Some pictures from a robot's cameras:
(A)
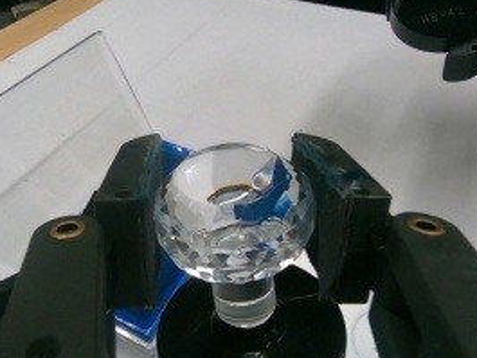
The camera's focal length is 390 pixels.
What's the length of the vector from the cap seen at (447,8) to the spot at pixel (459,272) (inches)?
About 7.6 inches.
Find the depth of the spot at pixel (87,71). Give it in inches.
The depth is 9.5 inches.
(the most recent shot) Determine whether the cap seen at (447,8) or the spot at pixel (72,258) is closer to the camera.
The spot at pixel (72,258) is the nearer one.
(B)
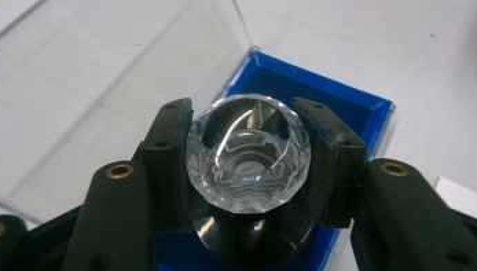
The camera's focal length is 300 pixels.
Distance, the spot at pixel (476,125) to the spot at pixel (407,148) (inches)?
Roughly 1.7 inches.
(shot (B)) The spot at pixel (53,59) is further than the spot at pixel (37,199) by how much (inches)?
Approximately 2.0 inches.
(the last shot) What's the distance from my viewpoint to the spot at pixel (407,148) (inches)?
About 6.4 inches from the camera.
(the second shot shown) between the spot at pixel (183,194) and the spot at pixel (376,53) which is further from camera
The spot at pixel (376,53) is farther.
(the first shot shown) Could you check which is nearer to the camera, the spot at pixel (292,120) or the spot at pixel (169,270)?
It's the spot at pixel (169,270).
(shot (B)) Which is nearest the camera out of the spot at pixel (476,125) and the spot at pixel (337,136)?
The spot at pixel (337,136) sits closer.
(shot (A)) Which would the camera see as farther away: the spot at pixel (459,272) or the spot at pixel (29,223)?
Probably the spot at pixel (29,223).
